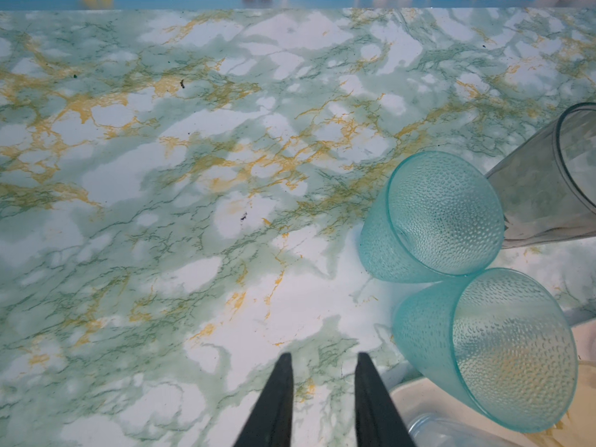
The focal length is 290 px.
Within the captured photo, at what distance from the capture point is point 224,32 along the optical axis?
1.104 ft

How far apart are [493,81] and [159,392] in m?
0.488

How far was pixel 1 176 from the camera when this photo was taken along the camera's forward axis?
27.7cm

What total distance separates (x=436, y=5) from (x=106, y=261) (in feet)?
1.649

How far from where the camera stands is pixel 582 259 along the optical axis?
0.295 meters

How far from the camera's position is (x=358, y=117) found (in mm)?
320

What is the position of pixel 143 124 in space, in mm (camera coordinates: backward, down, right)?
(-299, -95, -155)

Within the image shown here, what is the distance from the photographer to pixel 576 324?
0.272 metres

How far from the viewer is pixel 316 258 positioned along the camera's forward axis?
278mm

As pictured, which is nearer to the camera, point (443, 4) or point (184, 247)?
point (184, 247)

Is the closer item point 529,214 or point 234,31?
point 529,214

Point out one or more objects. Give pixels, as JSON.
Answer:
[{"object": "grey glass", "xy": [585, 175]}]

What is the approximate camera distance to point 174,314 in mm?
258

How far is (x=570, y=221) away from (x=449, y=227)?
0.075 m

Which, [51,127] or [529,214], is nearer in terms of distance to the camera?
[529,214]

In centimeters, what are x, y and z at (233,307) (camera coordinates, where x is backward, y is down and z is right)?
(-26.2, 6.7, -5.4)

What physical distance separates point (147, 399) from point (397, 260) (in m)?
0.217

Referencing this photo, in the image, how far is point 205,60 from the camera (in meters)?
0.325
